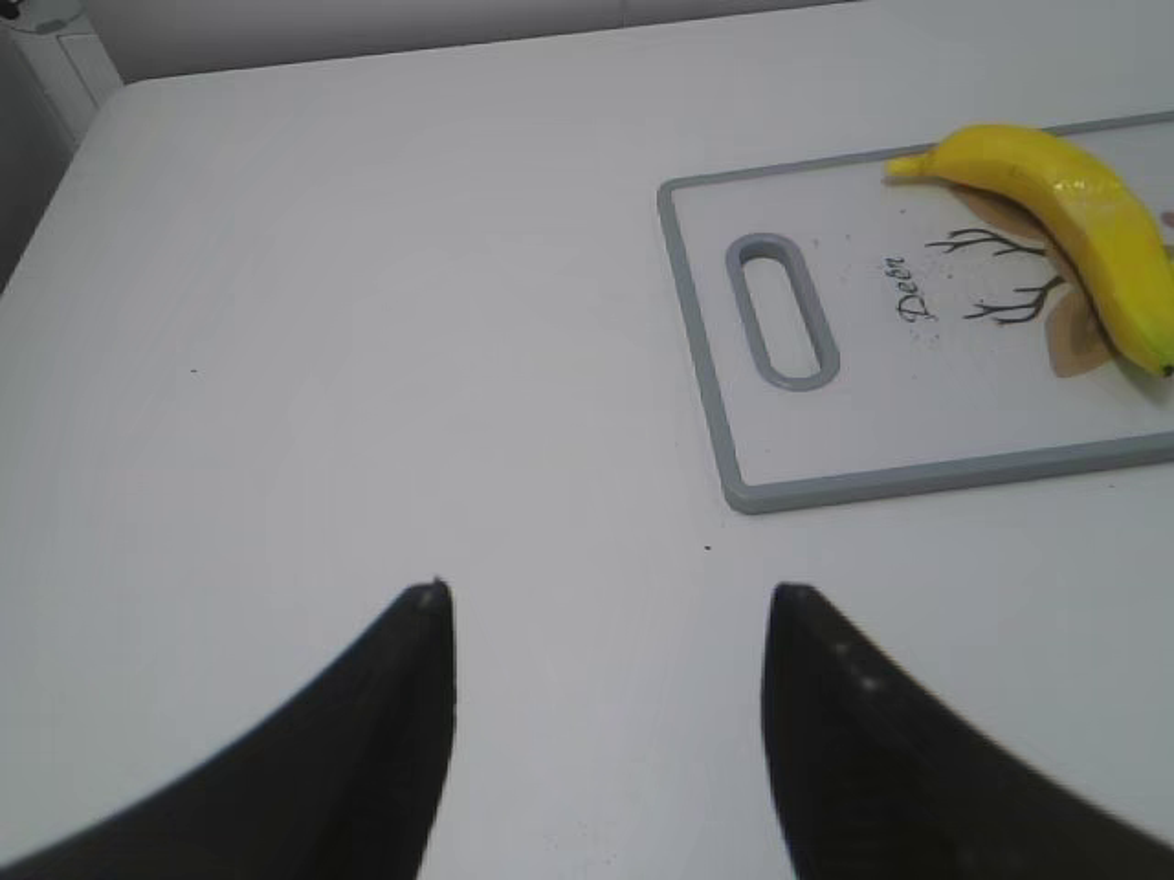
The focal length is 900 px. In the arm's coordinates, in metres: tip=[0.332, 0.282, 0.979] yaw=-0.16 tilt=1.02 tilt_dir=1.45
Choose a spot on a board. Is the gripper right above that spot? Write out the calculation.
Board: pixel (879, 481)
Spot straight below the gripper: below the image
Error right in the image ~ 0.106 m
Error up in the image ~ 0.167 m
Image right, in the arm's axes = (cos(yaw), sin(yaw)) = (cos(-0.16), sin(-0.16)) = (0.987, -0.159)
Image up, in the arm's axes = (-sin(yaw), cos(yaw)) = (0.159, 0.987)
Move = error right * image right + error up * image up = 0.106 * (0.987, -0.159) + 0.167 * (0.159, 0.987) = (0.131, 0.148) m
Goal = tip + move = (0.332, 0.282) + (0.131, 0.148) = (0.463, 0.430) m
Distance to move = sqrt(0.131**2 + 0.148**2) = 0.198 m
Lined up (within 0.02 m)? 0.198 >= 0.02, so no
